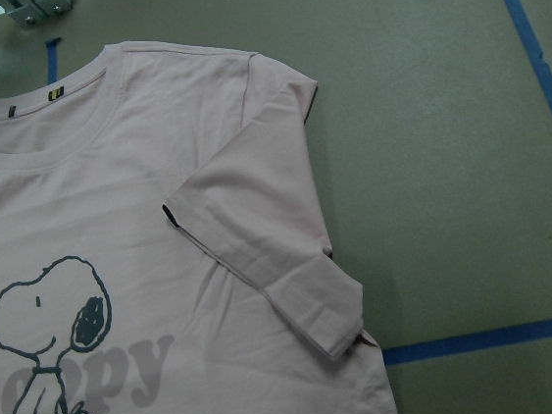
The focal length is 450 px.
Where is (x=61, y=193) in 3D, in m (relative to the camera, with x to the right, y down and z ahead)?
(-0.185, -0.011, 0.389)

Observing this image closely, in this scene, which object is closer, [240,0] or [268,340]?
[268,340]

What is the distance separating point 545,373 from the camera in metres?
0.26

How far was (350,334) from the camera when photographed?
282 mm

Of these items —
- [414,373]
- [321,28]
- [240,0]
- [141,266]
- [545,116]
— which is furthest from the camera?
[240,0]

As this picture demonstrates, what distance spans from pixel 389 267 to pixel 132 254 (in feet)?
0.64

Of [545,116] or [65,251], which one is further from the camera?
[65,251]

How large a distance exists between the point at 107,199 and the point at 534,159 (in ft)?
1.05

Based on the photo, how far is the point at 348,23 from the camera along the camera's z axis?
1.208 feet

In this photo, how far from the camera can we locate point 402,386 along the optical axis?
281 millimetres

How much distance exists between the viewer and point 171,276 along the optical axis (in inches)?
13.39

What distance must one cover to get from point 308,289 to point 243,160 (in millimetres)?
115

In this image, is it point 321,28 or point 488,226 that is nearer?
point 488,226

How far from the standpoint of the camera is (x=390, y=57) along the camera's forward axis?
349 mm

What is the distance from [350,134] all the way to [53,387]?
290 mm

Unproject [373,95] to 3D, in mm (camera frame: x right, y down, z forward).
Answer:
(74, -85, 344)

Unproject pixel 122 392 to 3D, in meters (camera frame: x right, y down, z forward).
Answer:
(-0.109, 0.131, 0.322)

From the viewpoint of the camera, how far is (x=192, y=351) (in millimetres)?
319

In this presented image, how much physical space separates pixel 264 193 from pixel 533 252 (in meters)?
0.18

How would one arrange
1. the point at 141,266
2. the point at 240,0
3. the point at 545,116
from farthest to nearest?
the point at 240,0 > the point at 141,266 > the point at 545,116

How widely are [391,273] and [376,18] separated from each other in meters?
0.20

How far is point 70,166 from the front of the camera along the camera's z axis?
39.5cm

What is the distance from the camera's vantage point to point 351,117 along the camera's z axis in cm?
34.3
